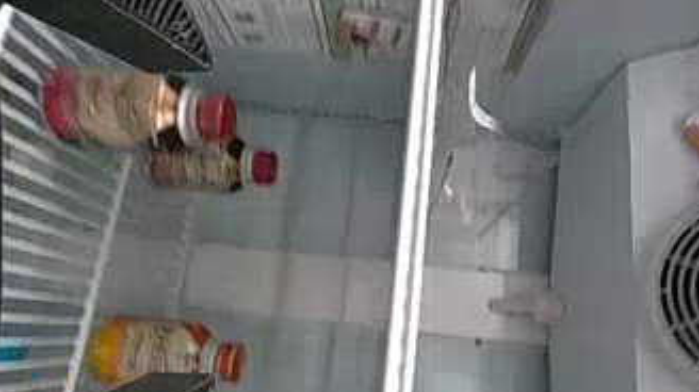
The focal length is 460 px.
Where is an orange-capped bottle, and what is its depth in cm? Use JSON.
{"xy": [141, 344], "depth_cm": 41.3}
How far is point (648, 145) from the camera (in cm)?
41.6
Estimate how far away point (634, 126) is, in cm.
42.6
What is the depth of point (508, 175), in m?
0.60
